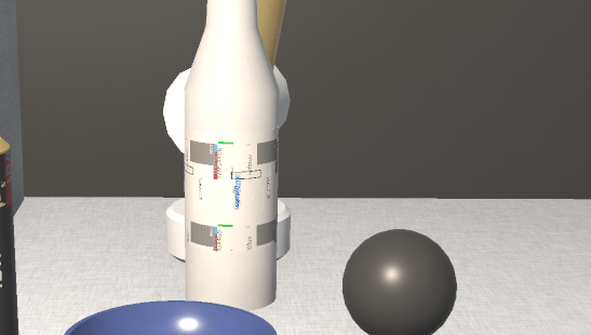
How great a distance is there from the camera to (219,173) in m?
0.64

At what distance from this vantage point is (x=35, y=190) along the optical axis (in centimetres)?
112.9

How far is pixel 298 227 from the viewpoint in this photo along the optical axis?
2.783 ft

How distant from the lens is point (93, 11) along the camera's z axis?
109.1 cm

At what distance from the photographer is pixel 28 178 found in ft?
3.69

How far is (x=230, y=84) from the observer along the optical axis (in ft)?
2.06

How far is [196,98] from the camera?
2.080ft

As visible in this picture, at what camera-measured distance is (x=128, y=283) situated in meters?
0.70

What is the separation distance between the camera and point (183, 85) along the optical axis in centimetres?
72.3
